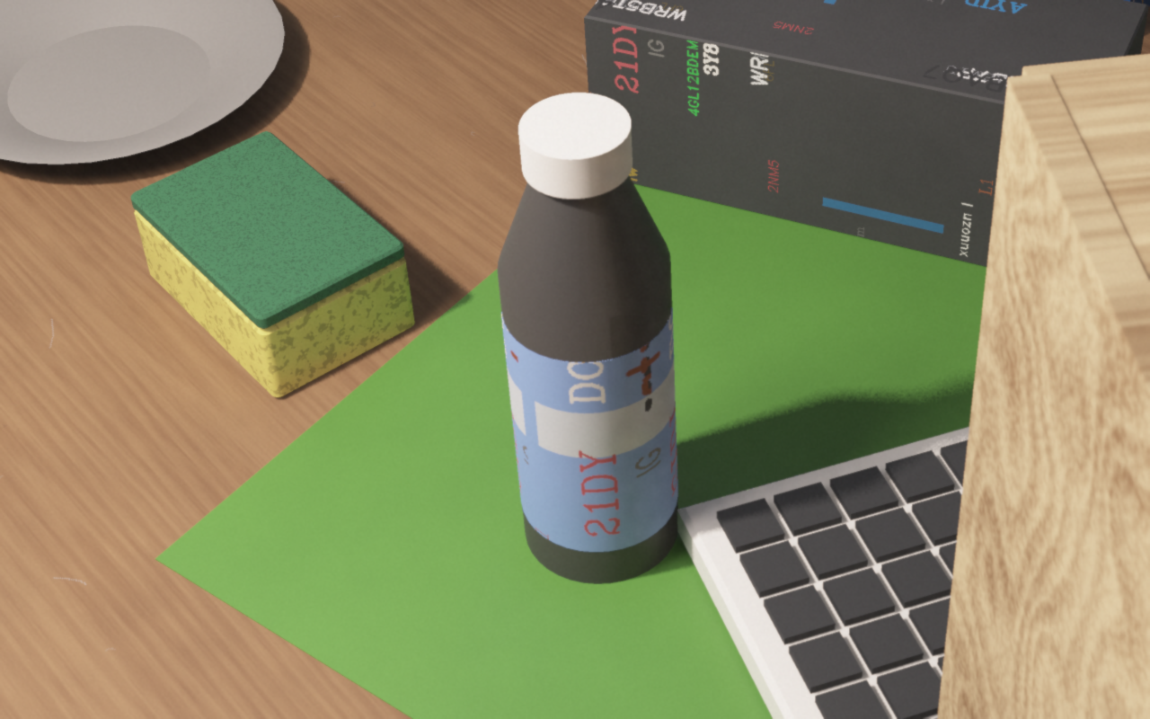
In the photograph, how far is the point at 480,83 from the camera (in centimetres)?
82.4

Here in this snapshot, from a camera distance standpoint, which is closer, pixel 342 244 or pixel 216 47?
pixel 342 244

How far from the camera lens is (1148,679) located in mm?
316

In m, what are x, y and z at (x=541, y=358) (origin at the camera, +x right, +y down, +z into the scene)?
(-0.009, 0.000, 0.559)

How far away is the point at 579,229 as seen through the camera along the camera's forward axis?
535 mm

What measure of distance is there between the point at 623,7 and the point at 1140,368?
44.7 centimetres

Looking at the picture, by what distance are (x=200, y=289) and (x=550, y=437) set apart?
178 millimetres

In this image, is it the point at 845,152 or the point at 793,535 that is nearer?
the point at 793,535

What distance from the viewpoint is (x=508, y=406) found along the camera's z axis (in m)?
0.68

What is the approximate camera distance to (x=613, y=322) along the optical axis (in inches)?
21.55

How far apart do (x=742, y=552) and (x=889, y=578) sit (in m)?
0.04

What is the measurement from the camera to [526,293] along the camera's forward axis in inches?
21.60

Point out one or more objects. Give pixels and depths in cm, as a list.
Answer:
- sponge [274, 261]: 68.4 cm
- box [839, 102]: 70.0 cm

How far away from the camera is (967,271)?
719 millimetres

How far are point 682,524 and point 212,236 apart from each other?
0.656 feet

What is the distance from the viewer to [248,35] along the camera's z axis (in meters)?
0.84

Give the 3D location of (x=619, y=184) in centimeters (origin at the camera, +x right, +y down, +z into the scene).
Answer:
(1.2, -4.7, 53.2)

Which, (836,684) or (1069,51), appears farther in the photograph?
(1069,51)
